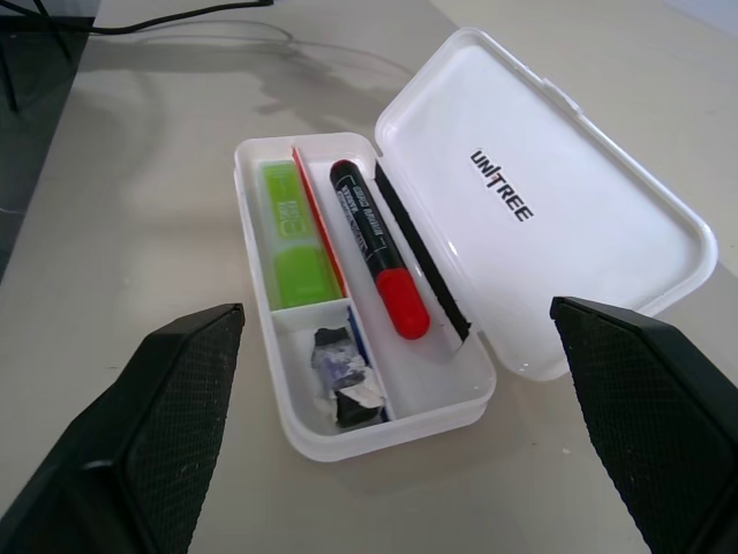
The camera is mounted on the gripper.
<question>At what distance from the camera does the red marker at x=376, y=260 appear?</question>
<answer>23.1 cm.</answer>
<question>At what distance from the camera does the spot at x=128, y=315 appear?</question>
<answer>21.0 cm.</answer>
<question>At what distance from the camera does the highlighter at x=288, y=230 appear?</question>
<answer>24.3 cm.</answer>
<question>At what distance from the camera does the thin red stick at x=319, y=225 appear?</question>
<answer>24.7 cm.</answer>
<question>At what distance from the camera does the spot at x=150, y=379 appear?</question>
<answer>6.5 cm.</answer>
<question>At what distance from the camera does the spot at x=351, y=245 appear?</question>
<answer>25.6 cm.</answer>
